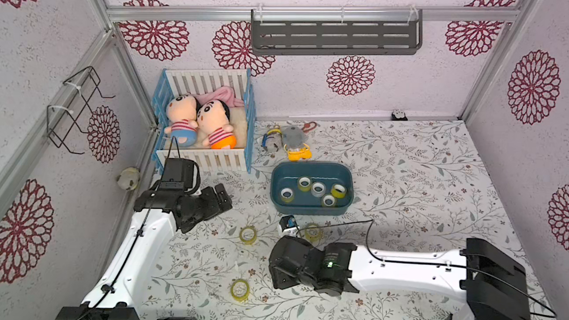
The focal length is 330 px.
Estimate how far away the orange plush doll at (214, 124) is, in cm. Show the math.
Real size ≈ 15.7 cm
Opposite edges: (208, 100), (221, 149)
Size in pixels = √((221 - 208)² + (149 - 100)²) = 51 px
Depth = focal length · real size / size in pixels = 330 · 15.7 / 51 = 101.6 cm
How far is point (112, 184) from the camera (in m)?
1.02
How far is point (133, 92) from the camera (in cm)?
113.8
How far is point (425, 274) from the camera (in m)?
0.48
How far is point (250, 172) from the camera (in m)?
1.09
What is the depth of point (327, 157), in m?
1.13
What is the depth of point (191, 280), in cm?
86.8
